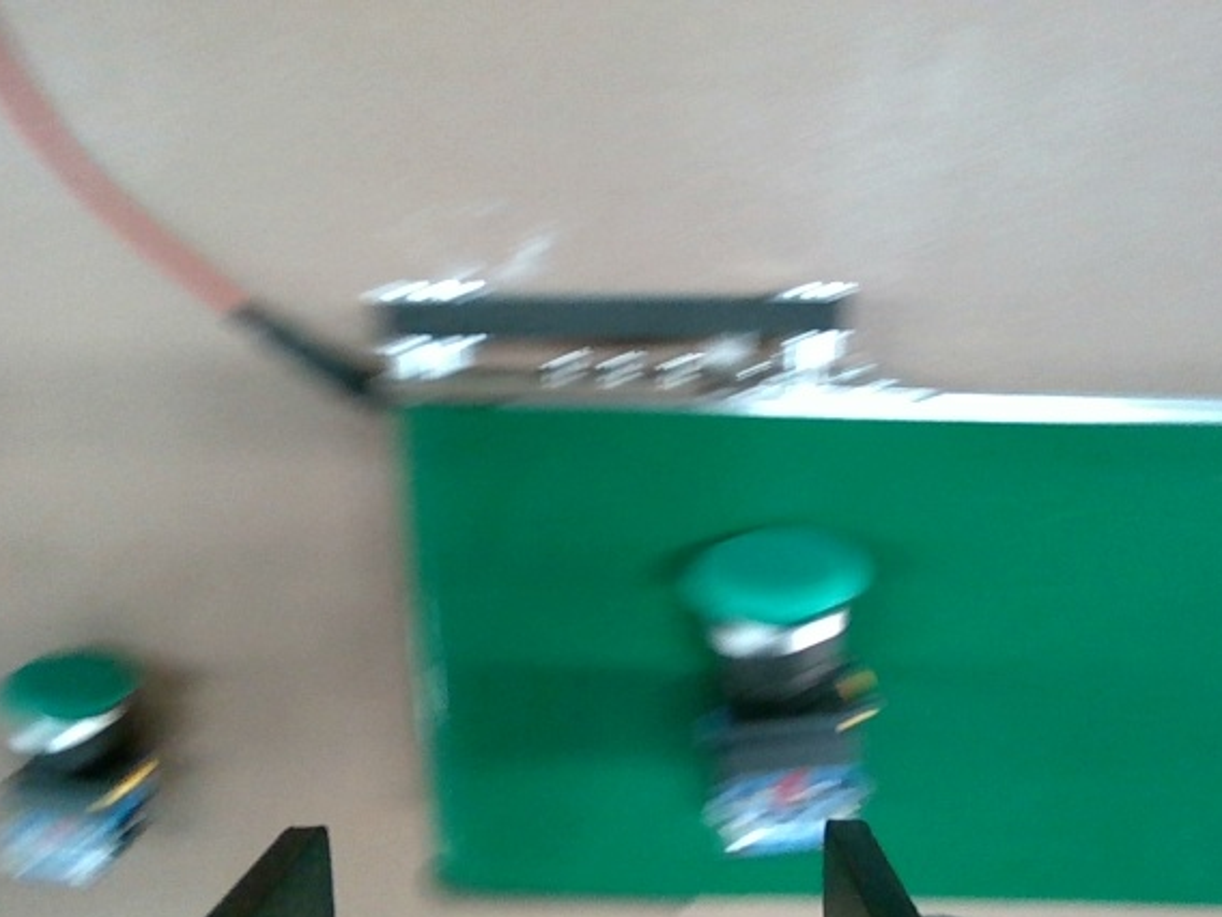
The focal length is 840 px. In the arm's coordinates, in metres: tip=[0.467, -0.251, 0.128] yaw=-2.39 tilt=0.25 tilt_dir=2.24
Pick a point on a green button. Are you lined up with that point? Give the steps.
Green button: at (779, 575)
Where the gripper would land: (601, 673)
Offset right in the image: about 0.046 m
Offset up in the image: about 0.030 m
Image right, in the arm's axes = (cos(yaw), sin(yaw)) = (cos(-2.39), sin(-2.39)) = (-0.731, -0.683)
Image up, in the arm's axes = (-sin(yaw), cos(yaw)) = (0.683, -0.731)
Move = offset right * image right + offset up * image up = 0.046 * (-0.731, -0.683) + 0.030 * (0.683, -0.731) = (-0.013, -0.053) m
New position = tip + move = (0.467, -0.251) + (-0.013, -0.053) = (0.454, -0.304) m
Length of the move = sqrt((-0.013)^2 + (-0.053)^2) = 0.055 m
Lined up (within 0.02 m)? 0.055 >= 0.02, so no
